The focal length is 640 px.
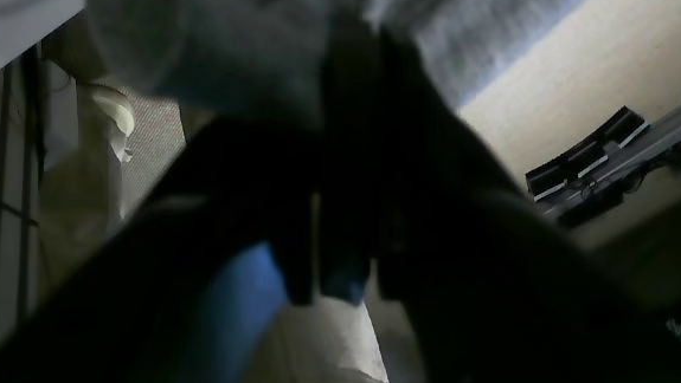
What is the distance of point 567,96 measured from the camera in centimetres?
146.4

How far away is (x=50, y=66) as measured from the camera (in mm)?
804

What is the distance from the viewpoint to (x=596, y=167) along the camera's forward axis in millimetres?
1654

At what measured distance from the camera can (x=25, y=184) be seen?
0.613 meters

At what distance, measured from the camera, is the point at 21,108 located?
0.675m

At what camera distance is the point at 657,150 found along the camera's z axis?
5.283ft

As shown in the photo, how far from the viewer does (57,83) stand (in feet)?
2.605
